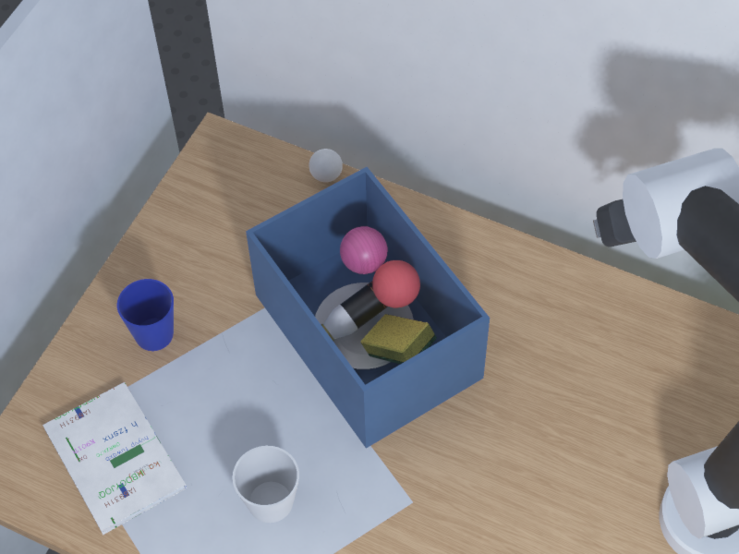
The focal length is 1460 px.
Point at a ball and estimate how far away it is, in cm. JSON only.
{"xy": [325, 165], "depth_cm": 223.4}
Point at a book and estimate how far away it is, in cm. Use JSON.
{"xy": [115, 458], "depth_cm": 201.4}
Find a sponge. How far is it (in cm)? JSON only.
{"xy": [397, 339], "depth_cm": 204.2}
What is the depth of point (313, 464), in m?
2.019
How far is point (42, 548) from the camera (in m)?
2.608
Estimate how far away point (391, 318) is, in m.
2.090
